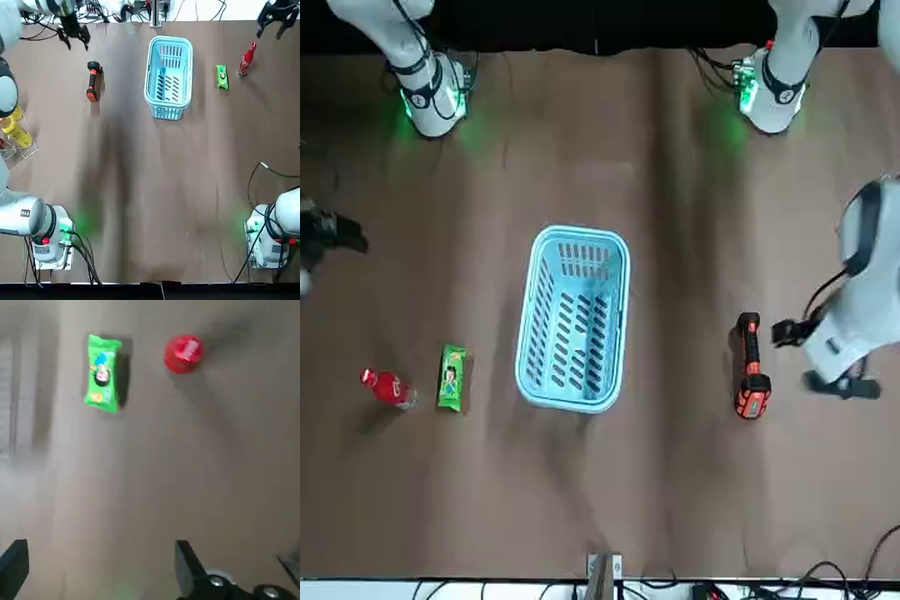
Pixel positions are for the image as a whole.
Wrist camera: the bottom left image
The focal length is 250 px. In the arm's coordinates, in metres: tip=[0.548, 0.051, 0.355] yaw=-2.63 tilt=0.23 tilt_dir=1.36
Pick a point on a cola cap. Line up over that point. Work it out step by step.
Cola cap: pixel (183, 353)
Where the gripper would land: (140, 432)
Gap right in the picture ≈ 0.057 m
Gap up in the picture ≈ 0.125 m
Picture right, in the arm's axes = (cos(yaw), sin(yaw)) = (cos(-2.63), sin(-2.63)) = (-0.872, -0.490)
Picture up, in the arm's axes = (-sin(yaw), cos(yaw)) = (0.490, -0.872)
Move = gap right * picture right + gap up * picture up = 0.057 * (-0.872, -0.490) + 0.125 * (0.490, -0.872) = (0.012, -0.137) m
Target = tip + move = (0.548, 0.051) + (0.012, -0.137) = (0.560, -0.086) m
Length of the move = sqrt(0.012^2 + (-0.137)^2) = 0.138 m
Already lined up (within 0.02 m)? 0.138 >= 0.02, so no
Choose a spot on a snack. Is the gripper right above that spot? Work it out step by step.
Snack: pixel (103, 381)
Where the gripper would land: (140, 432)
Gap right in the picture ≈ -0.064 m
Gap up in the picture ≈ 0.096 m
Picture right, in the arm's axes = (cos(yaw), sin(yaw)) = (cos(-2.63), sin(-2.63)) = (-0.872, -0.490)
Picture up, in the arm's axes = (-sin(yaw), cos(yaw)) = (0.490, -0.872)
Move = gap right * picture right + gap up * picture up = -0.064 * (-0.872, -0.490) + 0.096 * (0.490, -0.872) = (0.103, -0.052) m
Target = tip + move = (0.548, 0.051) + (0.103, -0.052) = (0.651, -0.001) m
Length of the move = sqrt(0.103^2 + (-0.052)^2) = 0.115 m
Lined up (within 0.02 m)? 0.115 >= 0.02, so no
